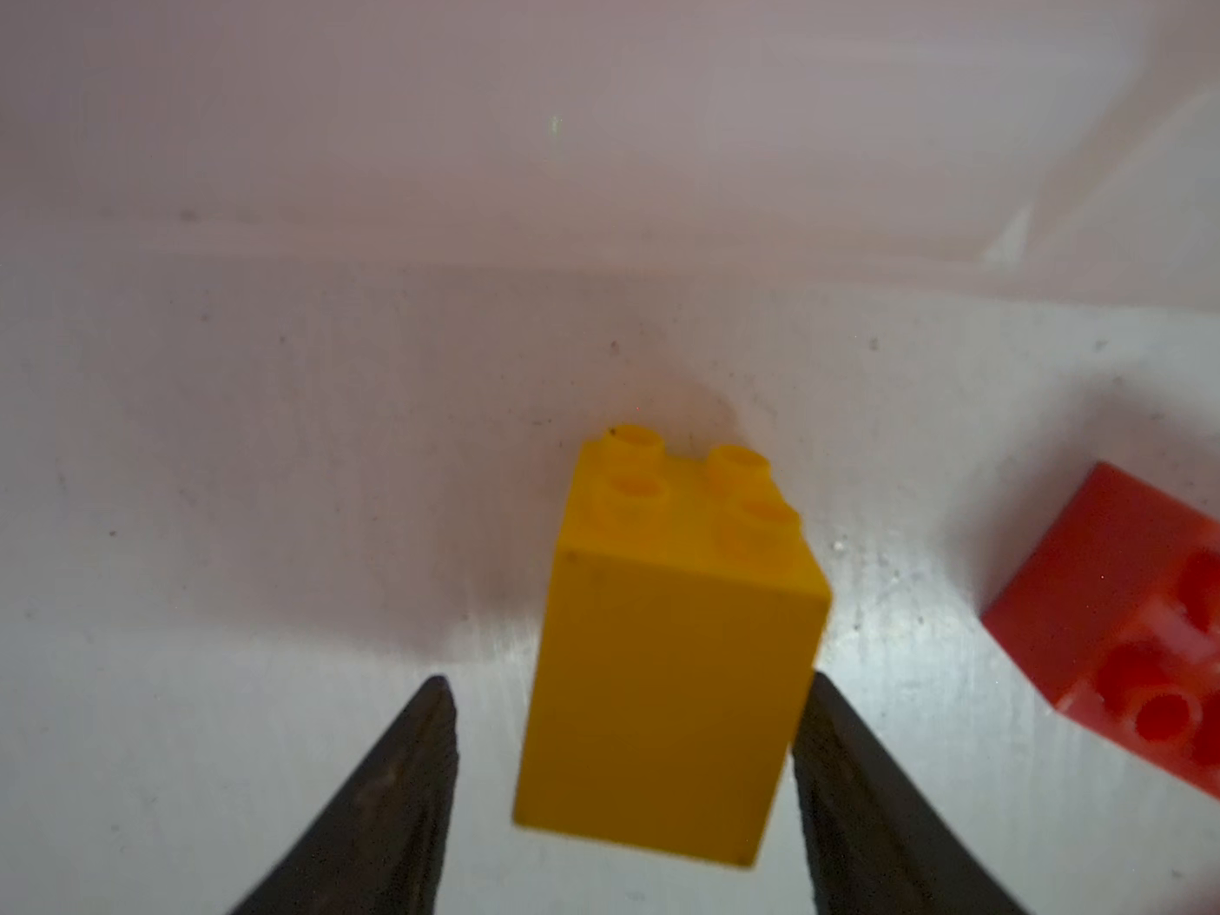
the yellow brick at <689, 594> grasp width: 31 millimeters
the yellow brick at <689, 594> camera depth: 65 millimeters
